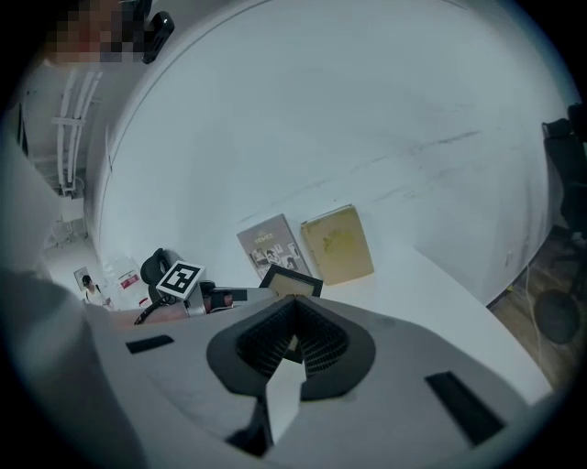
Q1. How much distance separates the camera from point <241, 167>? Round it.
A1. Roughly 42 cm

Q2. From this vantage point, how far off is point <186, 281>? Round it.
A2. Roughly 17 cm

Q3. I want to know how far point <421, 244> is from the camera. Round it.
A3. Roughly 37 cm

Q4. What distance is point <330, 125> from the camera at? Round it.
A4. Roughly 34 cm

